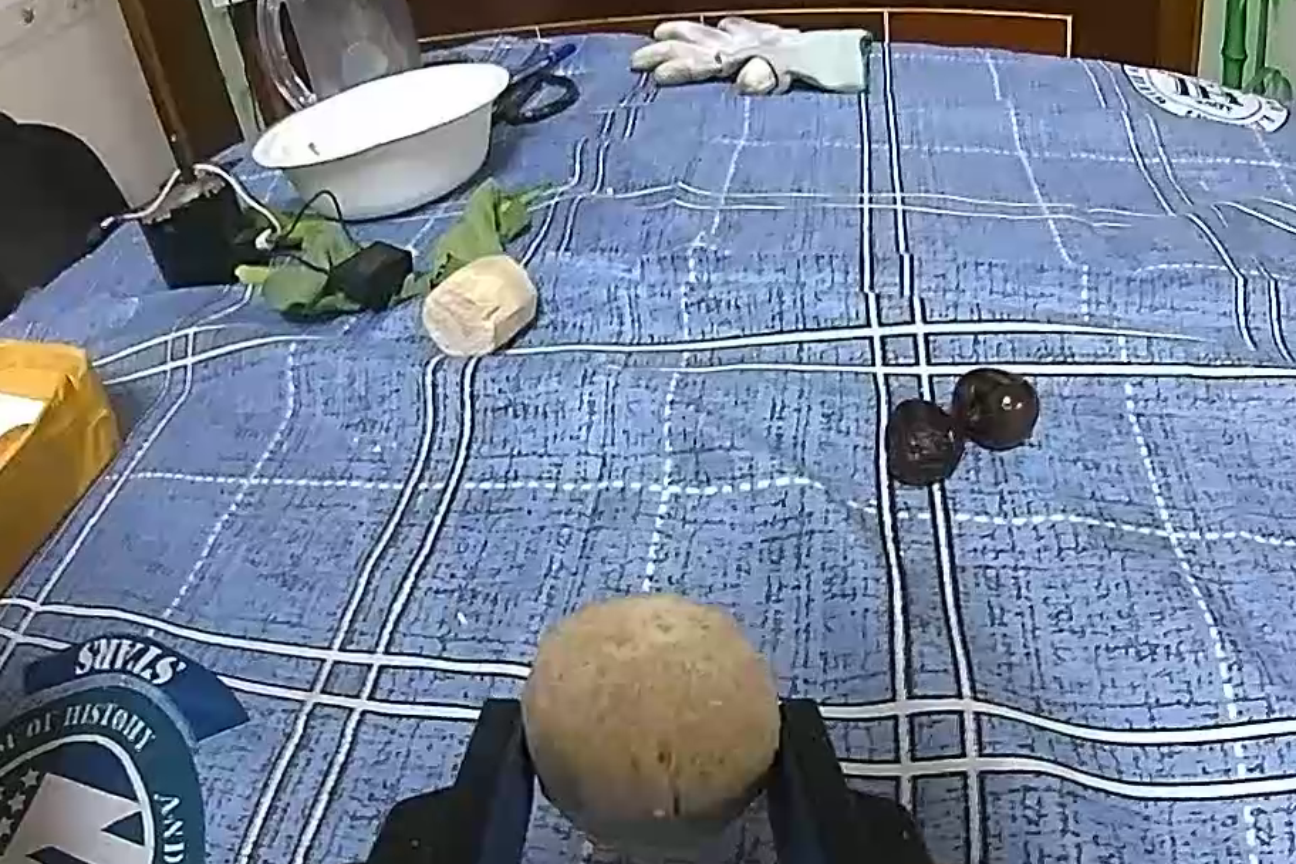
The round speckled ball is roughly 0.03 m across.
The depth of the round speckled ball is 0.10 m.
